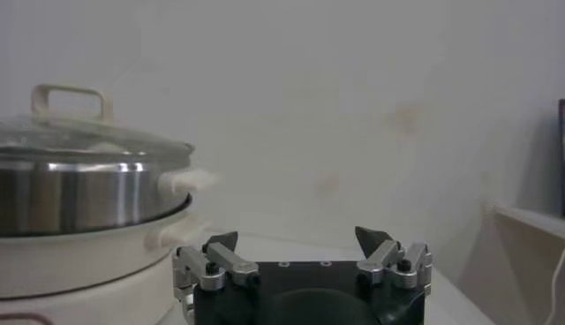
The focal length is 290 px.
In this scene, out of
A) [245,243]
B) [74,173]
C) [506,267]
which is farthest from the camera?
[506,267]

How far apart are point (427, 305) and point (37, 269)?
540mm

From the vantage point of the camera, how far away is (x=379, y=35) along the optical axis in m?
0.645

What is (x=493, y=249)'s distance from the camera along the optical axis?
0.702 meters

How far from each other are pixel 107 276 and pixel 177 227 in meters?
0.080

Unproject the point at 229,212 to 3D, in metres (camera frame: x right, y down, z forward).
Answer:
(-0.129, 0.105, 0.687)

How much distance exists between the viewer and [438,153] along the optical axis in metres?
0.673

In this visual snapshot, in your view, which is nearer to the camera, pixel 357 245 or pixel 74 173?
pixel 74 173

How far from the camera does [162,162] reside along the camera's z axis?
31.2 cm

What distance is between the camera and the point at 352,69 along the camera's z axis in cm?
65.3

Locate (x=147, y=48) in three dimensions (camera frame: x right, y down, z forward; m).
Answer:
(-0.312, -0.273, 0.659)

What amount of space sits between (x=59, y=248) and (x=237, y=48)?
537 mm

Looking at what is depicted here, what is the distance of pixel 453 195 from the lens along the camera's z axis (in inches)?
26.94

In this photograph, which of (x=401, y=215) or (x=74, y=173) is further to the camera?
(x=401, y=215)

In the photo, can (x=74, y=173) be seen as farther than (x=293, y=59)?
No

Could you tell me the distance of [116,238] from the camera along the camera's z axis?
0.915 ft

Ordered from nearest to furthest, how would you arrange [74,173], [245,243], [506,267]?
1. [74,173]
2. [245,243]
3. [506,267]

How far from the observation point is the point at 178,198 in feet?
1.166

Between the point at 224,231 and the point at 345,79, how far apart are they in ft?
1.480

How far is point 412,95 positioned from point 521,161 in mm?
304

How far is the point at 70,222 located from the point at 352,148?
0.551m

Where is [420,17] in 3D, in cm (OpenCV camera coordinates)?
(30.3, -33.5, 64.1)

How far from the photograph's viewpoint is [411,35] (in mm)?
645
